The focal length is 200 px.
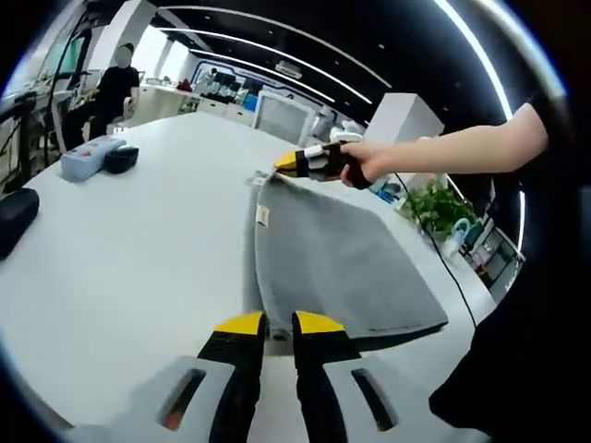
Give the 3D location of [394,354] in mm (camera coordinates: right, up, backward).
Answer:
(117, -140, -150)

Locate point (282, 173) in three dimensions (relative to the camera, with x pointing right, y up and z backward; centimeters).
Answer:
(-0.6, 9.9, -37.3)

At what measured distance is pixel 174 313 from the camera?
0.354ft

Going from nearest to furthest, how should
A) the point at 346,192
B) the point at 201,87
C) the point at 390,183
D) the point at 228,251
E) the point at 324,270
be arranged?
the point at 228,251, the point at 324,270, the point at 346,192, the point at 390,183, the point at 201,87

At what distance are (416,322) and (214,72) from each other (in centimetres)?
642.6

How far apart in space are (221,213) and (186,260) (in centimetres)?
8.7

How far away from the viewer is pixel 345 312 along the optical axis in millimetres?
171

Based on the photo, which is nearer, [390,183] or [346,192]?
[346,192]

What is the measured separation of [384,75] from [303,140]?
3.328 m

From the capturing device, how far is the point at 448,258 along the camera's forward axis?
0.674m

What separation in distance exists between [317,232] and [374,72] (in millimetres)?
4325

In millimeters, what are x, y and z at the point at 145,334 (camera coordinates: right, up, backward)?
(-88, -69, -84)

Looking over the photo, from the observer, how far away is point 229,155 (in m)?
0.416

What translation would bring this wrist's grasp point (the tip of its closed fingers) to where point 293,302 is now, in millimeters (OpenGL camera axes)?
(9, -16, -32)

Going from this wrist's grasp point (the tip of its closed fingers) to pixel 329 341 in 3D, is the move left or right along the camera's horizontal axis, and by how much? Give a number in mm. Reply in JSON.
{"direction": "right", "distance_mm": 22}

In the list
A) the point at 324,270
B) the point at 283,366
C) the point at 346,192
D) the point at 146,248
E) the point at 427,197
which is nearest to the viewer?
the point at 283,366

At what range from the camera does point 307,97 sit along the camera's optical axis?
521.1 centimetres

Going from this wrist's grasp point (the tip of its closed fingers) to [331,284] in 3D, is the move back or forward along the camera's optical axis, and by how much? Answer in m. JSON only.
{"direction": "forward", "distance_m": 0.077}

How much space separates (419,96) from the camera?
2459mm

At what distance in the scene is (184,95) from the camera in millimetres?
2159

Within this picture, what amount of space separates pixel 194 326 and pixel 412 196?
1.032m

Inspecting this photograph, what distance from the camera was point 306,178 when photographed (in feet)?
1.752

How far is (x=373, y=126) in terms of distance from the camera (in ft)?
11.266

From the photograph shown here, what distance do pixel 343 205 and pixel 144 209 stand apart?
0.411m

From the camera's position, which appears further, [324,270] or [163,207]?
[324,270]

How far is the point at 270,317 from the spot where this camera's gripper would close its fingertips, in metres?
0.018

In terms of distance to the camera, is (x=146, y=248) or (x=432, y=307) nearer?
(x=146, y=248)
